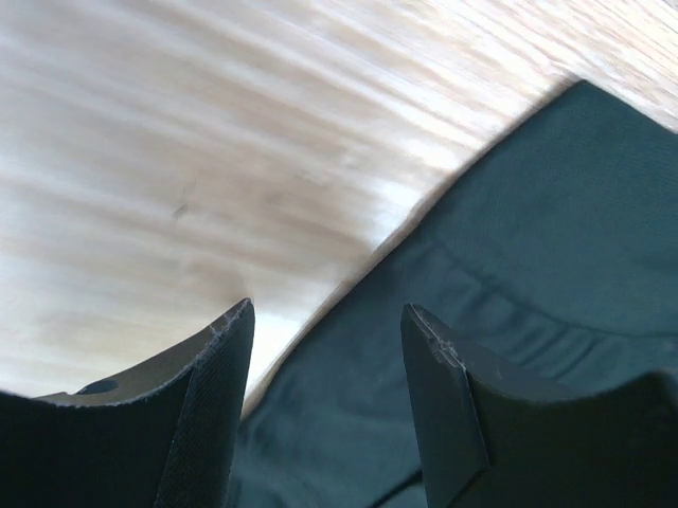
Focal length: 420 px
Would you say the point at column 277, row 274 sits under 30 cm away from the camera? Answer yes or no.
yes
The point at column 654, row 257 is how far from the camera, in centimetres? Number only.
19.0
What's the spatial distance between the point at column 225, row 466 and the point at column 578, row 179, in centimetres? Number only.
16.3
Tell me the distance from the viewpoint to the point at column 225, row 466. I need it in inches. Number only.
4.3
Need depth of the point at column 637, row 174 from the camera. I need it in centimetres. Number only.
17.0
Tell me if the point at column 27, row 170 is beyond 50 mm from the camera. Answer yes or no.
yes
